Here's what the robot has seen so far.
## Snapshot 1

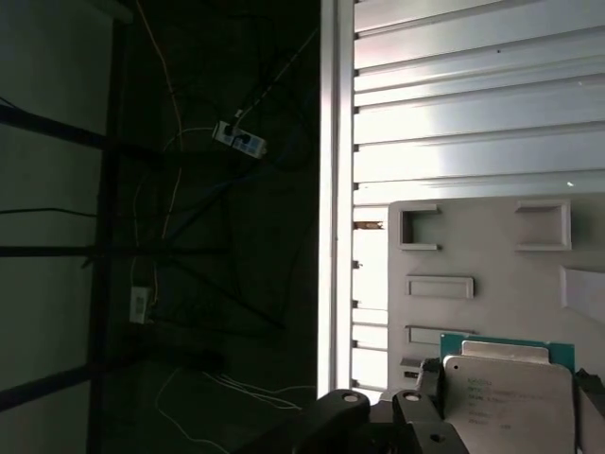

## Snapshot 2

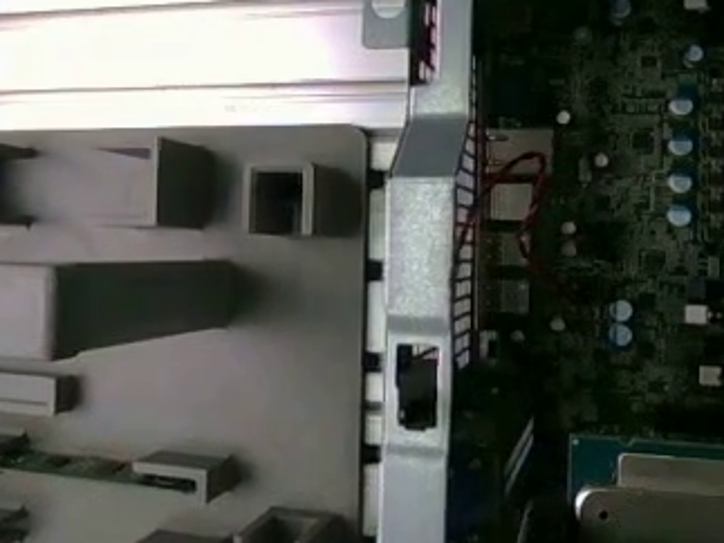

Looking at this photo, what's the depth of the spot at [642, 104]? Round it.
31 cm
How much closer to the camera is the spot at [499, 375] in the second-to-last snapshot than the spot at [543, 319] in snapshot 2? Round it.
18 cm
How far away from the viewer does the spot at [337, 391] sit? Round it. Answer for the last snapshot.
36 cm
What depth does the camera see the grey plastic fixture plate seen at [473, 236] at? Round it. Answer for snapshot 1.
31 cm
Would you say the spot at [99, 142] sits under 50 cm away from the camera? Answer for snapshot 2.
Yep
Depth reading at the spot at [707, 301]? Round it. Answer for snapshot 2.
31 cm
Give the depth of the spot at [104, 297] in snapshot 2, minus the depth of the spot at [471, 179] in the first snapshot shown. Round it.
-4 cm
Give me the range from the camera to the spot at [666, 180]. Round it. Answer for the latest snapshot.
31 cm
